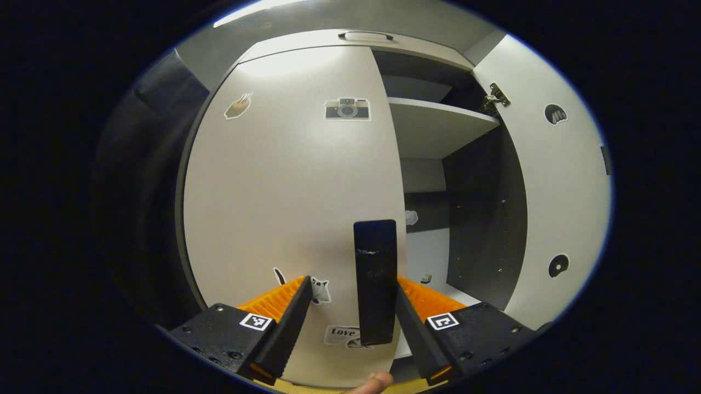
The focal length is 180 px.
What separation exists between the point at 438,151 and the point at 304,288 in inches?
17.61

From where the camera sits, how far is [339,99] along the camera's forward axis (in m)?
0.166

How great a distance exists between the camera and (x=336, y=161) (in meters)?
0.158

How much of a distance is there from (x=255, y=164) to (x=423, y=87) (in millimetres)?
430

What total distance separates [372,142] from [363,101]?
6.1 centimetres

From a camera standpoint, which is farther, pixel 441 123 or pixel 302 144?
pixel 441 123

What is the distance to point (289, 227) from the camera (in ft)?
0.493

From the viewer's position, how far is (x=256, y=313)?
0.236ft

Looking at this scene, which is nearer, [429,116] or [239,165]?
[239,165]

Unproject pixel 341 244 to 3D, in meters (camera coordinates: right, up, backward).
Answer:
(-0.008, -0.045, -0.150)

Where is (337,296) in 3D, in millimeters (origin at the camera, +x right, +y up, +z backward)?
(-12, -106, -145)

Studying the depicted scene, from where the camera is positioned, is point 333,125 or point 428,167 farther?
point 428,167

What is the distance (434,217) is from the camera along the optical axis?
0.467 metres

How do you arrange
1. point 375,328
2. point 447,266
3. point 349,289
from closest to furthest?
point 375,328 < point 349,289 < point 447,266

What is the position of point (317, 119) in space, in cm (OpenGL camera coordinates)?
(-3.4, 9.5, -16.2)

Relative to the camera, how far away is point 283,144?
0.518 feet

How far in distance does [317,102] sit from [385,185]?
12.8 centimetres

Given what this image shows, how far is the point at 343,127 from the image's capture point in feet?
0.531

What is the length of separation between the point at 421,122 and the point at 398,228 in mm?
223

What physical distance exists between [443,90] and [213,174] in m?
0.519

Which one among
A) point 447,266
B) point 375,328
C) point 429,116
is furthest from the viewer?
point 447,266

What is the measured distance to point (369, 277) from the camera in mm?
113

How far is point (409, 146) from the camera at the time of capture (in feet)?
1.239
